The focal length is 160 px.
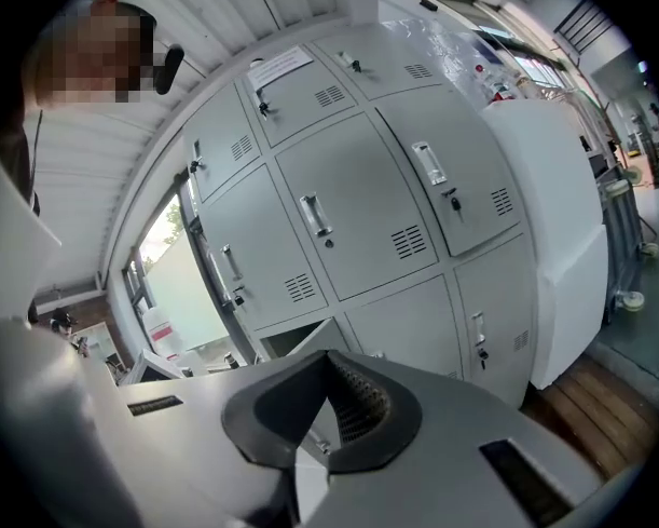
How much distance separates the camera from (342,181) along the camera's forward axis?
1.184ft

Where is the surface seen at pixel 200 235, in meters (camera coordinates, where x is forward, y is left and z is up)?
(1.258, 1.176, 0.260)

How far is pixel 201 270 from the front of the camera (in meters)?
1.25

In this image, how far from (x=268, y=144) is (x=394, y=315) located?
1.858ft

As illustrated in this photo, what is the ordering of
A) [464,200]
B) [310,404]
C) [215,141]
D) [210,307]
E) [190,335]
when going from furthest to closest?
[190,335] > [210,307] > [215,141] > [464,200] > [310,404]

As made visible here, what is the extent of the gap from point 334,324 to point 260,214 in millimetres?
350

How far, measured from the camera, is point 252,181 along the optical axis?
40.2 centimetres

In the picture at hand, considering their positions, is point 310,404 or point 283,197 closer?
point 310,404

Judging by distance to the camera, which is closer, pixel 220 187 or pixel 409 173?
pixel 409 173

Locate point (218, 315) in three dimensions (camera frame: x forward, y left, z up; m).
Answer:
(1.336, 1.052, -0.484)

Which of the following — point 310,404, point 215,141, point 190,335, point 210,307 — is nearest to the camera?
point 310,404

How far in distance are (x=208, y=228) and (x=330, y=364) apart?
55.4 centimetres

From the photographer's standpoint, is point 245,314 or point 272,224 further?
point 245,314

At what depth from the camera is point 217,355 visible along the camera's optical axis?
1.63m

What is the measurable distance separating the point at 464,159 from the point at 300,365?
0.51 metres

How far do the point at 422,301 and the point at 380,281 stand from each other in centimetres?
11.9

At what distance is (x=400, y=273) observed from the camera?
0.36 meters

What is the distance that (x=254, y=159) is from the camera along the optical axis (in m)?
0.39

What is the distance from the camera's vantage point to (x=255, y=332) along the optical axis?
46.4cm

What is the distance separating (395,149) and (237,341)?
1.68m

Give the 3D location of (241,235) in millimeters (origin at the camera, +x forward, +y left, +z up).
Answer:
(429, 250, 80)

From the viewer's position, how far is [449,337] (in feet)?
1.16

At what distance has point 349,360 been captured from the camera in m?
0.09
